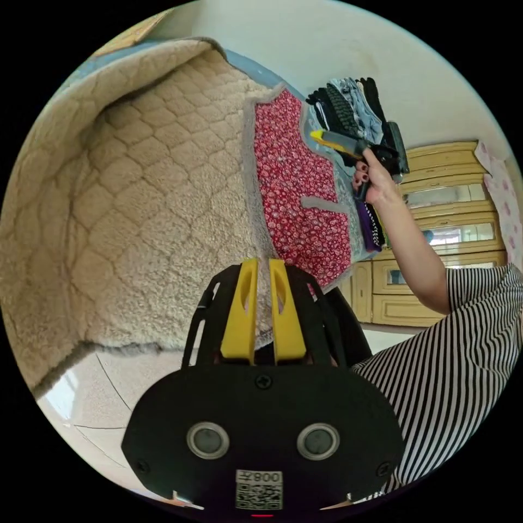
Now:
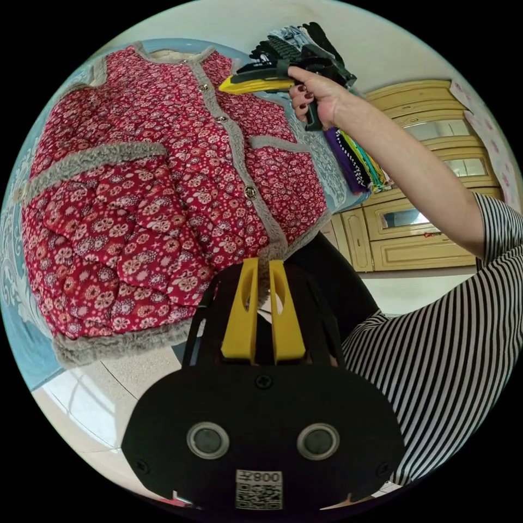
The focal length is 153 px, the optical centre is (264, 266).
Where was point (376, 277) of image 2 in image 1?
[373, 329]
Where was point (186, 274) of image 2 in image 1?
hidden
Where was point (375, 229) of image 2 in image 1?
[380, 283]
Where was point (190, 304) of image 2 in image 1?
hidden
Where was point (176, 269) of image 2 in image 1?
hidden
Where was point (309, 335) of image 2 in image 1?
on the gripper
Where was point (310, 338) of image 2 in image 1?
on the gripper
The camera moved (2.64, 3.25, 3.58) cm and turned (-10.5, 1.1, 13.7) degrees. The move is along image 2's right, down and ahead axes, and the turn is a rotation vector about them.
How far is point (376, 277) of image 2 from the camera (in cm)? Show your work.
Match in image 1: (373, 329)
Lens distortion: too large to triangulate
Estimated depth ~ 168.8 cm
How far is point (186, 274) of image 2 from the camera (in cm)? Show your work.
Match in image 1: hidden, so can't triangulate
Estimated depth ~ 17.3 cm
